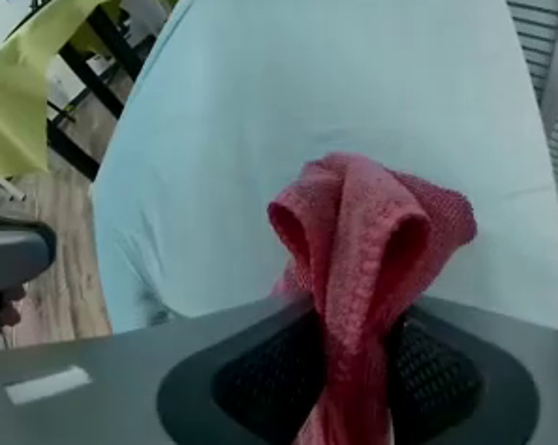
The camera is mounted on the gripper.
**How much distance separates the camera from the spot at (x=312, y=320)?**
9.7 centimetres.

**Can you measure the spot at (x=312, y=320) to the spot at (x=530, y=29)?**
46.6 centimetres.

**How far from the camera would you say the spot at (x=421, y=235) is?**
7.3 centimetres.

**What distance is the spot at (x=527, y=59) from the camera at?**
27.3 centimetres.

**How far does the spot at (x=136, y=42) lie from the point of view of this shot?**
265.3 centimetres.

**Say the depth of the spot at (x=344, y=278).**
8.5 centimetres.

